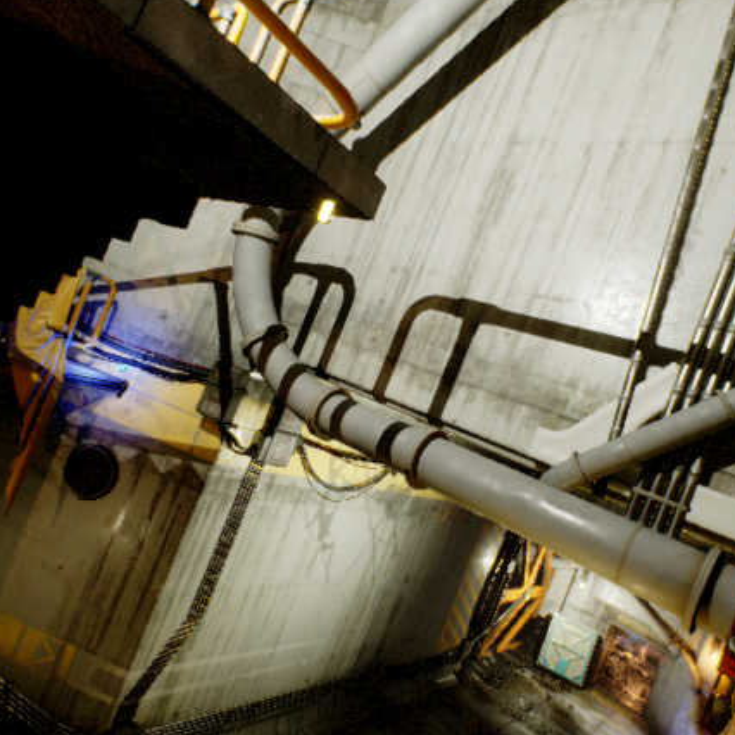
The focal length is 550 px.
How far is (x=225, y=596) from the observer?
30.0ft

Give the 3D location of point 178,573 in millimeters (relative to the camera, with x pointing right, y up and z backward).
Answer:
(-2860, -3122, -8319)

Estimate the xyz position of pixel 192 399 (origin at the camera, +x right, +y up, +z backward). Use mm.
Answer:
(-2644, -488, -8337)

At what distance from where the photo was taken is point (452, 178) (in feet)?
22.4

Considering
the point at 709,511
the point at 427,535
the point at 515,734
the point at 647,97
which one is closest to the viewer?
the point at 709,511

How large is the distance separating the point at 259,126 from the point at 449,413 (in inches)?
160

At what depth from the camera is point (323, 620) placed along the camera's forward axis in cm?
1134

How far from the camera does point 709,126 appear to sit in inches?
198

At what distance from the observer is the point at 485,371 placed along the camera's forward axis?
584cm

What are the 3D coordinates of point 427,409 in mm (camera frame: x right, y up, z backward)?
(661, -477, -6151)

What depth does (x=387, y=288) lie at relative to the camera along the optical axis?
698cm

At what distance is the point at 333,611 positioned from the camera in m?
11.5

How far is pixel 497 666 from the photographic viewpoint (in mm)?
18795

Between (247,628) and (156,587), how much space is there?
2.31m

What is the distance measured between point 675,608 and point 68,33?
4862 mm

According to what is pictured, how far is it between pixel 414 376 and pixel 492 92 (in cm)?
365

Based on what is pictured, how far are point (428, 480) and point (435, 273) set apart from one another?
8.42 feet

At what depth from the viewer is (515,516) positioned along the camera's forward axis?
4.67 metres

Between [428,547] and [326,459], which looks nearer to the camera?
[326,459]

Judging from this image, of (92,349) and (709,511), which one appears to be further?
(92,349)

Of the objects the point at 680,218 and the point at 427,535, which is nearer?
the point at 680,218

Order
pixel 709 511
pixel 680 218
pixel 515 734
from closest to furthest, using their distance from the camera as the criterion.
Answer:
1. pixel 709 511
2. pixel 680 218
3. pixel 515 734

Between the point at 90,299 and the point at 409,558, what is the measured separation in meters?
9.02
